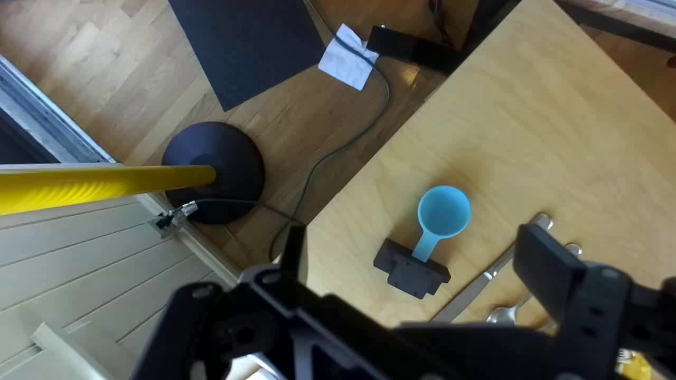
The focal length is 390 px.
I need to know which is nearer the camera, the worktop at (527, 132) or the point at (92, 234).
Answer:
The worktop at (527, 132).
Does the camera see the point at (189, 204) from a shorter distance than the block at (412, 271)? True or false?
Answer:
False.
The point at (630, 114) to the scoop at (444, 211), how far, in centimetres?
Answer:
28.6 centimetres.
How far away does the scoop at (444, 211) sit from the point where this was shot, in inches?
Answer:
20.8 inches.
